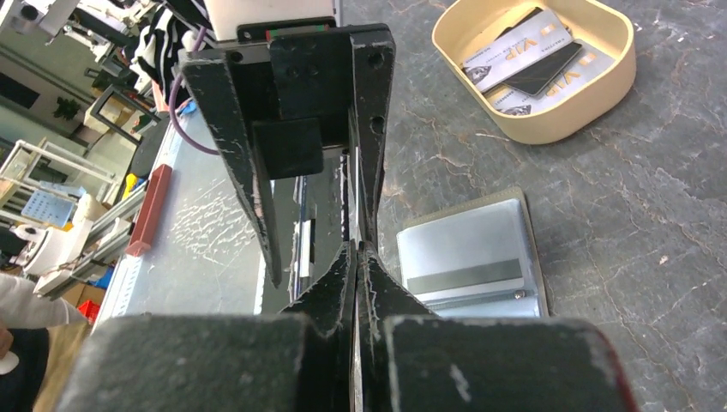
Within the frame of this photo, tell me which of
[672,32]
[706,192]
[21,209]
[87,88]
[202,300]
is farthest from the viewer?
[87,88]

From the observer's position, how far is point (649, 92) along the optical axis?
0.838ft

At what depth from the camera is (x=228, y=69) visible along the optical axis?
17.0cm

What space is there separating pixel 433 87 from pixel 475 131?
9.1cm

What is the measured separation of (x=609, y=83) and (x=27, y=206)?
3664 millimetres

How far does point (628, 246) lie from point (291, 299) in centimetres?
28.6

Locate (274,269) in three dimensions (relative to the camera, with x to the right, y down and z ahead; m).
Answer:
(-0.047, 0.034, 0.199)

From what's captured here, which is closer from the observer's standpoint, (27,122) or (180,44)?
(180,44)

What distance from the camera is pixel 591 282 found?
0.740 feet

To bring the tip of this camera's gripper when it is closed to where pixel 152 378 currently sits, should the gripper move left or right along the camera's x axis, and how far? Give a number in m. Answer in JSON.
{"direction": "left", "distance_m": 0.016}

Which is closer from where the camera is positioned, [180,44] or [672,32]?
[672,32]

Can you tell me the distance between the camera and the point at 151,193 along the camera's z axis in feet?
2.425

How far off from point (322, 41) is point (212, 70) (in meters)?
0.053

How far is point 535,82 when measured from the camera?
30.3cm

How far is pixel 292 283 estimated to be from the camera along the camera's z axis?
38.5cm

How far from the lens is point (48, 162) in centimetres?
387.2

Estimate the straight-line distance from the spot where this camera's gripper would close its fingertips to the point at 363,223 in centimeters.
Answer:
5.4

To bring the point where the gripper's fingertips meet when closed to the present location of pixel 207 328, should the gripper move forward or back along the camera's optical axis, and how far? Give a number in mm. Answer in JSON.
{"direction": "back", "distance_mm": 116}

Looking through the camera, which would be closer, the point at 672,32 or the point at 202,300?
the point at 672,32

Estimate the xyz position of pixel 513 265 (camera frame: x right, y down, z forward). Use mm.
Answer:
(100, 38, 243)

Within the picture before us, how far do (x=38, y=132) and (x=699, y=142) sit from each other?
585.9 cm

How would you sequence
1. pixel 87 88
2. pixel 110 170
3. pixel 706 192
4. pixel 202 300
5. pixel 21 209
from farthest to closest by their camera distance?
pixel 87 88
pixel 110 170
pixel 21 209
pixel 202 300
pixel 706 192

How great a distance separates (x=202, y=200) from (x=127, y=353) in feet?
2.099

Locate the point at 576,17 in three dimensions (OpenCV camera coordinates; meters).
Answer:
(0.174, -0.154, 0.298)

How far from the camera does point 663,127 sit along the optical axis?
0.787 feet

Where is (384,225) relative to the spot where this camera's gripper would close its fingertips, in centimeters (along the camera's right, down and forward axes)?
(2.3, 0.0, 20.2)

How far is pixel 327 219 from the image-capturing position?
40.4cm
